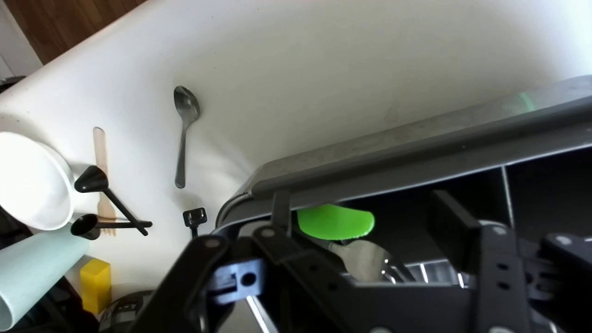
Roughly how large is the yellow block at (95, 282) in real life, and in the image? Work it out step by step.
Physical size ≈ 8.8 cm
Endpoints: (94, 258), (97, 314)
Size in pixels = √((97 − 94)² + (314 − 258)²) = 56 px
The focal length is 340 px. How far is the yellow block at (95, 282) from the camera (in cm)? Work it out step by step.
Depth = focal length × physical size / size in pixels = 340 × 8.8 / 56 = 53.4 cm
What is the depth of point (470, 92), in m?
0.299
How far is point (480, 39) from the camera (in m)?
0.281
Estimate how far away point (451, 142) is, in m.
0.195
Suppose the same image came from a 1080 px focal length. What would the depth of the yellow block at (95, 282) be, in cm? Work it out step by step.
Depth = focal length × physical size / size in pixels = 1080 × 8.8 / 56 = 169.7 cm
